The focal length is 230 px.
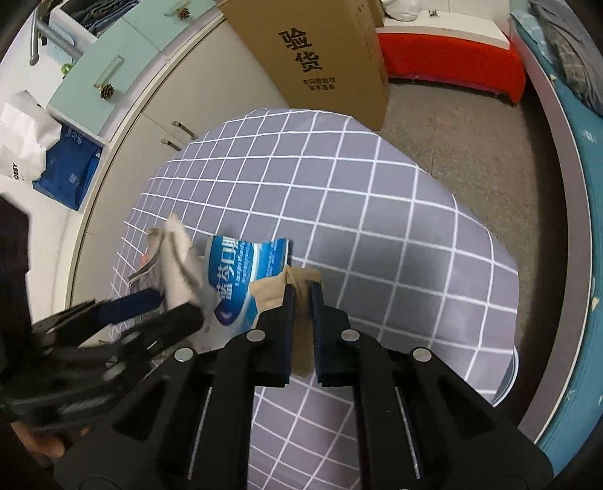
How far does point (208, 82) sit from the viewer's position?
66.1cm

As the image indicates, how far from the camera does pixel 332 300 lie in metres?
0.176

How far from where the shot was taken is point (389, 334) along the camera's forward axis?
0.150 m

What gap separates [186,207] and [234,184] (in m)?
0.088

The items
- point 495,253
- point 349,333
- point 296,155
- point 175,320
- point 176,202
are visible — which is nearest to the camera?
point 349,333

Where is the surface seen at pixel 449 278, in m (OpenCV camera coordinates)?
(0.106, 0.034, 0.144)

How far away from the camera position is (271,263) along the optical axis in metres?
0.197

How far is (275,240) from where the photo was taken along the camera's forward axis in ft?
0.705

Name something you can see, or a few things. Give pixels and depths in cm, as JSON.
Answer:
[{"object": "tall cardboard box", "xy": [320, 60], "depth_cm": 72.7}, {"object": "blue package", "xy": [245, 275], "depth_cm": 20.8}]

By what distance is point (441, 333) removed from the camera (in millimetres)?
134

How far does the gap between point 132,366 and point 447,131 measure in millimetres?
1237

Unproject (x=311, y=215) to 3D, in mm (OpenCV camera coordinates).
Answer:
(7, -15, 207)

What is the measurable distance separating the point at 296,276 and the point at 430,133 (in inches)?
43.67

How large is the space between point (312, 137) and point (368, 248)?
0.135m

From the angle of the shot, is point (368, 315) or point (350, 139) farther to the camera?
point (350, 139)

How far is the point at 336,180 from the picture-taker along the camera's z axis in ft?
0.679

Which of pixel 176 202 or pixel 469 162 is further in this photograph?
pixel 469 162

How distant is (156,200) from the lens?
341 mm
